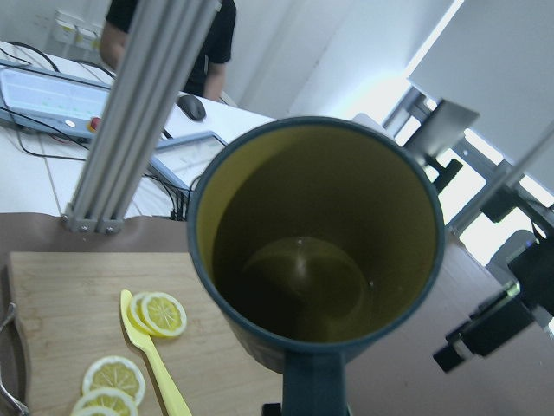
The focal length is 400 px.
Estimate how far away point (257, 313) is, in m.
0.179
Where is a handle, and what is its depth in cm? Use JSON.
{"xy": [314, 390], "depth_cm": 9.6}
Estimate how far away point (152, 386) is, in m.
0.402
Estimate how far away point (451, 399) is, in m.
0.689
